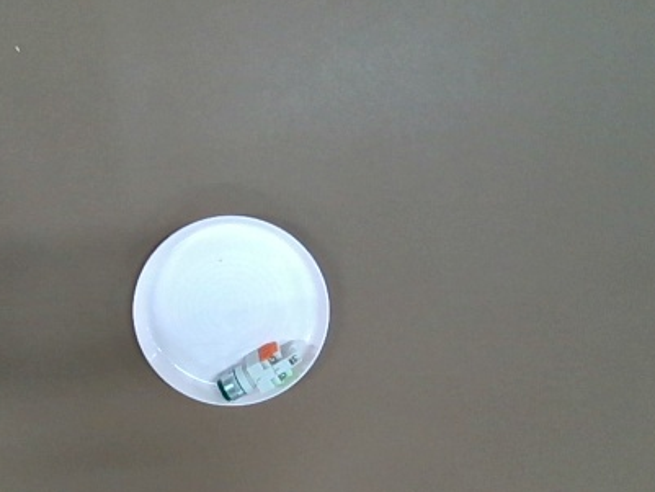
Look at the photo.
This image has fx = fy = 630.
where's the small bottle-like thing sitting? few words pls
on the round plate
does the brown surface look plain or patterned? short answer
plain, no clear pattern
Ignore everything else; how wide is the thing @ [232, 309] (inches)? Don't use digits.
seven inches
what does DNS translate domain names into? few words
IP addresses
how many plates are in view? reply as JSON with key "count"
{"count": 1}
